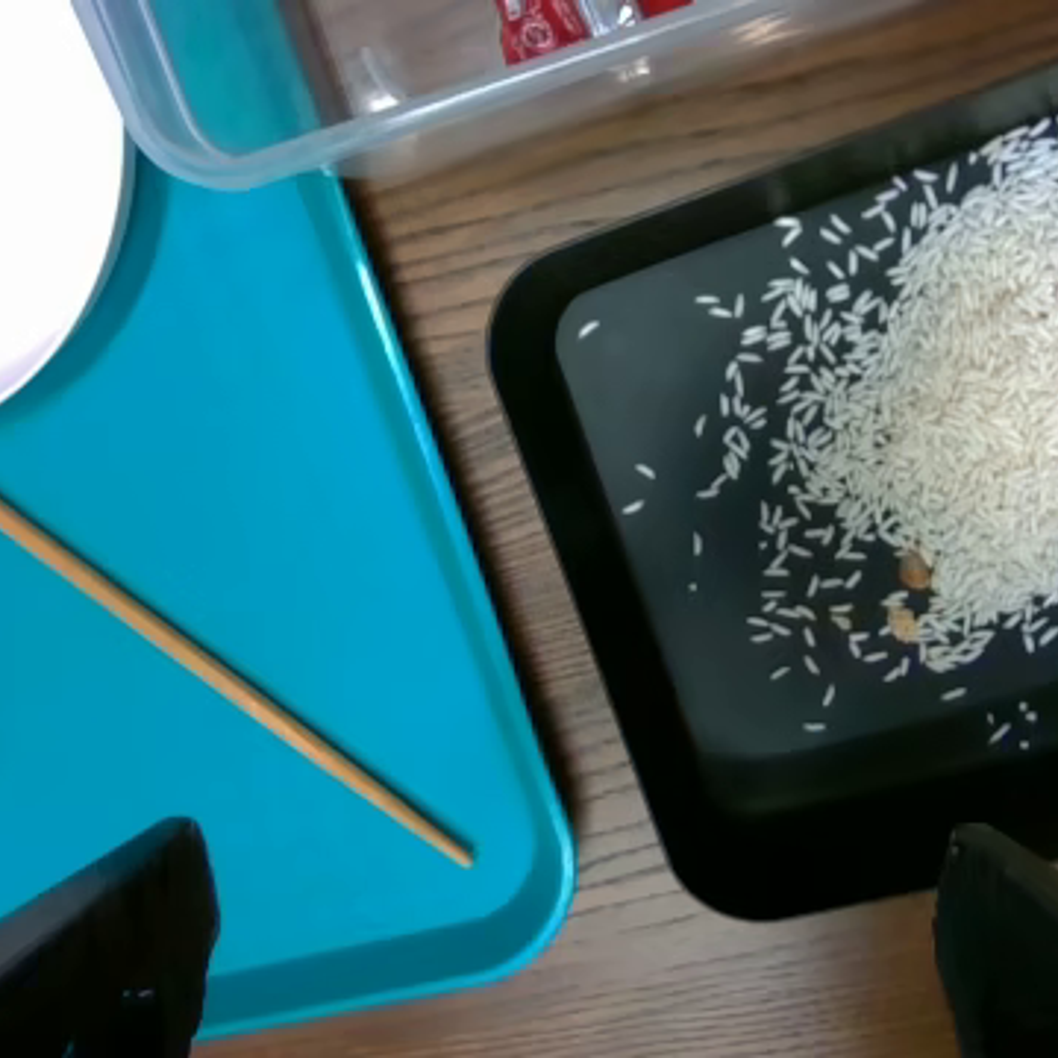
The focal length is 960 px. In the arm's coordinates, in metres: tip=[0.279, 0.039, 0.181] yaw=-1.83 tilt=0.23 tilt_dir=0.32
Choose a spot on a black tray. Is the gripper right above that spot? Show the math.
Black tray: at (803, 818)
Spot straight below the gripper: (655, 493)
Error right in the picture: about 0.047 m
Error up in the picture: about -0.098 m
Picture right, in the arm's axes = (cos(yaw), sin(yaw)) = (cos(-1.83), sin(-1.83)) = (-0.256, -0.967)
Picture up, in the arm's axes = (-sin(yaw), cos(yaw)) = (0.967, -0.256)
Move = error right * picture right + error up * picture up = 0.047 * (-0.256, -0.967) + (-0.098) * (0.967, -0.256) = (-0.107, -0.020) m
Target = tip + move = (0.279, 0.039) + (-0.107, -0.020) = (0.172, 0.019) m
Distance to move = sqrt((-0.107)^2 + (-0.020)^2) = 0.109 m
Lined up (within 0.02 m)? 0.109 >= 0.02, so no
